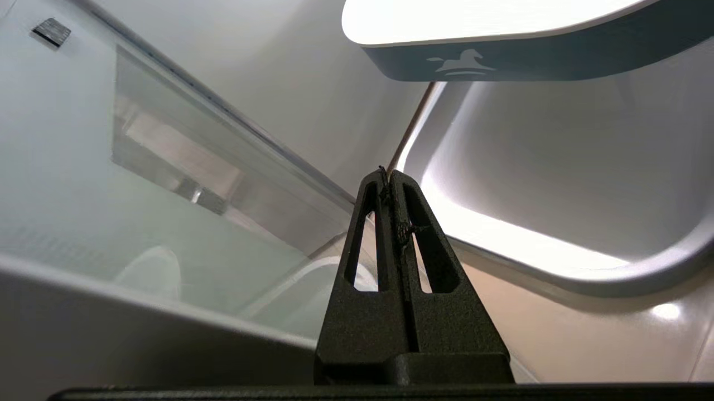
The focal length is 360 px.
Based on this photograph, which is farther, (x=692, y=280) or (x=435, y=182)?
(x=435, y=182)

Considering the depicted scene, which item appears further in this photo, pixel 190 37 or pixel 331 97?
pixel 331 97

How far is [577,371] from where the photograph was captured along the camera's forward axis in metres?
0.347

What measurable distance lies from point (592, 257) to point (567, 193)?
0.283ft

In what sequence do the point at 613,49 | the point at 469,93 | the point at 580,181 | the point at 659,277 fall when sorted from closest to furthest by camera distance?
the point at 613,49
the point at 659,277
the point at 580,181
the point at 469,93

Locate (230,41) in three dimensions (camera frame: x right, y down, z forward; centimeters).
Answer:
(-14.5, -18.1, 41.3)

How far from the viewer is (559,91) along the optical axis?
0.501m

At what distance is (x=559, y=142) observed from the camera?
1.545 ft

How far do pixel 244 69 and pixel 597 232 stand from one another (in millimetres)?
432

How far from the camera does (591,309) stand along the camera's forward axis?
363 millimetres

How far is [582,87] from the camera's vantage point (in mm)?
481

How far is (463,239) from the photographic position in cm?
45.1

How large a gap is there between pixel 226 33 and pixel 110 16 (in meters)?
0.109

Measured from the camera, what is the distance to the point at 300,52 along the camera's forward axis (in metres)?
0.470

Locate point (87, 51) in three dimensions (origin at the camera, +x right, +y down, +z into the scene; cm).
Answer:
(-27.1, -15.0, 36.4)

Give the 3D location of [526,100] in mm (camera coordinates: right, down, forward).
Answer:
(245, -147, 531)

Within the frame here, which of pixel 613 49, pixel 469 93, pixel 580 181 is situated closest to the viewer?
pixel 613 49

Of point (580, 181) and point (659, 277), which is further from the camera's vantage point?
point (580, 181)

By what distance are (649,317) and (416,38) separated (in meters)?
0.328

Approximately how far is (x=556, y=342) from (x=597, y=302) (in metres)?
0.057

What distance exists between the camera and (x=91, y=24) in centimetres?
36.2

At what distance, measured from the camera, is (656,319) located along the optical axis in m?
0.328

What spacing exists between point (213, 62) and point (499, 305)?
426 mm
